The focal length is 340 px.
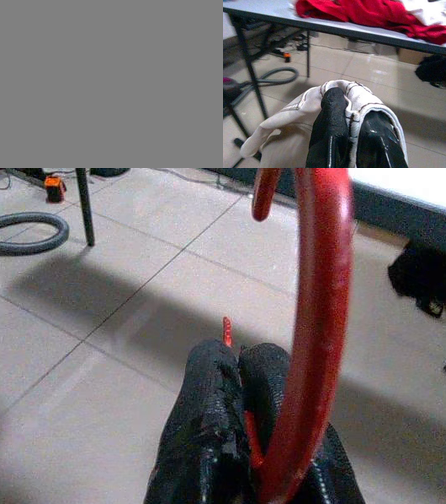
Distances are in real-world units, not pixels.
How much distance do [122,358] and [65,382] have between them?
0.552 feet

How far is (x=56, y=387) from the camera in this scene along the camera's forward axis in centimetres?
92.3

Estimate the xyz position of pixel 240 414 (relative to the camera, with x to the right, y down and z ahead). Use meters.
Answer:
(0.003, 0.015, 0.065)

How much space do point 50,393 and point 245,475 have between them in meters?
0.984

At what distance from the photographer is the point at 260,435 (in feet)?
0.211

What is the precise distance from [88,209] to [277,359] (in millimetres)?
1284

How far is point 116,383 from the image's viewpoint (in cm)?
94.8

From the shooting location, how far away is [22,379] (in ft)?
3.049

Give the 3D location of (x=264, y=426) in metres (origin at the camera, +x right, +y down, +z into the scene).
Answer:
(0.008, 0.017, 0.064)

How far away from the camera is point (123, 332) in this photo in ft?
3.469

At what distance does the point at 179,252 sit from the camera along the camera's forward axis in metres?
1.340

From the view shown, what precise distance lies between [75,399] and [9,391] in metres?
0.181

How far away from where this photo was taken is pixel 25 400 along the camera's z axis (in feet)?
2.934

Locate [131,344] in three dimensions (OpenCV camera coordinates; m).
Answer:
(-0.279, 0.025, 1.035)

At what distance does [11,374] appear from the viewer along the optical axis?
3.061 feet

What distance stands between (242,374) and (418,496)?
0.984 metres

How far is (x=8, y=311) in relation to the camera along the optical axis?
1070 millimetres
